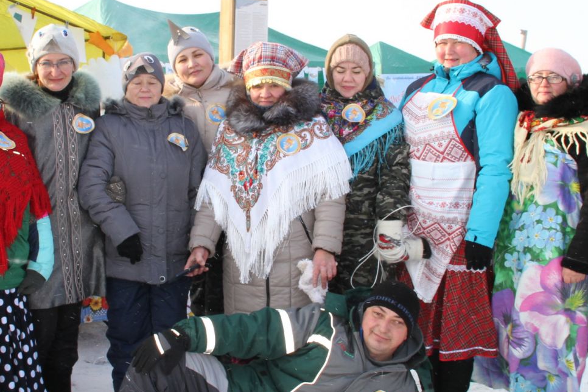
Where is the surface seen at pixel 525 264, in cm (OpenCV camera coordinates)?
(97, 29, 327)

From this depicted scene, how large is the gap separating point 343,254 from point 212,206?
2.09 ft

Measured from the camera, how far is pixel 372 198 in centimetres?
342

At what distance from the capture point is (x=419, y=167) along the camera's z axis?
335 centimetres

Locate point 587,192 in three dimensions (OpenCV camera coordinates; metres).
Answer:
(1.20, -0.01, 3.18)

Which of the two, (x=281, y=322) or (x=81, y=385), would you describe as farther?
(x=81, y=385)

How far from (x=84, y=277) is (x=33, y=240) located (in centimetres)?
28

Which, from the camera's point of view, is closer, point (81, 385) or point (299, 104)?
point (299, 104)

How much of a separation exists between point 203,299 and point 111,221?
0.82m

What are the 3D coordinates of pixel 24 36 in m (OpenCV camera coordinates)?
(-2.03, -1.20, 5.61)

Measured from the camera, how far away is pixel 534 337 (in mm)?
3261

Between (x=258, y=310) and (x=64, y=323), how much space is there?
88 centimetres

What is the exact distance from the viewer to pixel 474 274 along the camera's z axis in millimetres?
3356

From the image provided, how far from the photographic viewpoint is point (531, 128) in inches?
130

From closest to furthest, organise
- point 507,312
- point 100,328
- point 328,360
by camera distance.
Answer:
point 328,360
point 507,312
point 100,328

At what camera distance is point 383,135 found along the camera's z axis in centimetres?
339

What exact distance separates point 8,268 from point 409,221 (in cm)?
170

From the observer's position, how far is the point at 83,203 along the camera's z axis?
322 centimetres

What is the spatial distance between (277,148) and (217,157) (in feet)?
0.95

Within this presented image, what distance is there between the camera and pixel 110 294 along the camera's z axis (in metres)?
3.32

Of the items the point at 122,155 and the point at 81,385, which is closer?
the point at 122,155

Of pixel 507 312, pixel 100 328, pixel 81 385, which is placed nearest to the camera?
pixel 507 312

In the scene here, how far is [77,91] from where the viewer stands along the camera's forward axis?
10.7 feet
